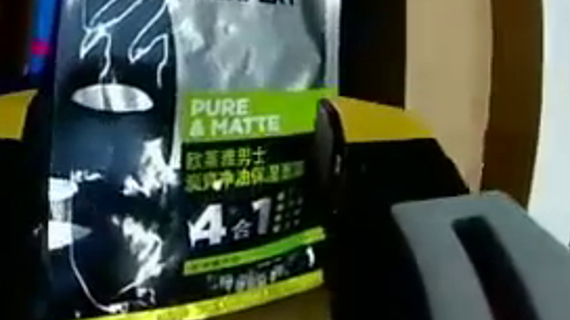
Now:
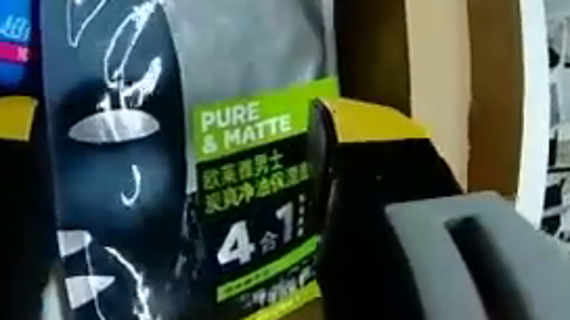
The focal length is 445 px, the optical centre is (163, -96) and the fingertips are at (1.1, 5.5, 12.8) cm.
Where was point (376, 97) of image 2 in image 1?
[383, 100]
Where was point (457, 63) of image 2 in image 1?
[474, 79]
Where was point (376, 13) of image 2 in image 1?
[386, 32]
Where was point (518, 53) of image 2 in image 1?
[537, 73]
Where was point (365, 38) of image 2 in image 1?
[372, 55]
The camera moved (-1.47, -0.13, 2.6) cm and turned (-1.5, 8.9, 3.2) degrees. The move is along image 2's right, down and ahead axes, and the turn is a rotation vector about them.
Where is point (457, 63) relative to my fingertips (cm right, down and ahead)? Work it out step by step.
In image 1: (474, 79)
Lens distortion: too large to triangulate
Depth by eye ≈ 20.1 cm
Right of the camera ≈ 16.9 cm
Down from the camera ≈ 9.2 cm
Offset = (right, down, depth) − fingertips = (16.9, 9.2, 20.1) − (1.1, 5.5, 12.8) = (15.8, 3.7, 7.3) cm
If I closed now, would that point be between the fingertips? no
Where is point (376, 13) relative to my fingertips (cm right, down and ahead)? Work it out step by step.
In image 1: (386, 32)
Lens distortion: significant, but it mostly cancels in the depth
Corrected for the turn = (386, 32) rotated by (1.5, -8.9, -3.2) degrees = (310, 2)
Parallax in x = 310 − 376 = -66 px
Pixels from centre = 310 − 163 = 147 px
Depth = (focal length × move right − pixels from centre × move ahead) ÷ parallax = (445 × (-1.47) − 147 × 2.6) ÷ (-66) = (-654.15 − 382.2) ÷ (-66) = -1036.35 ÷ (-66) = 15.7 cm
Right of the camera ≈ 8.3 cm
Down from the camera ≈ 4.4 cm
Offset = (right, down, depth) − fingertips = (8.3, 4.4, 15.7) − (1.1, 5.5, 12.8) = (7.2, -1.1, 2.9) cm
If I closed now, would that point be between the fingertips? no
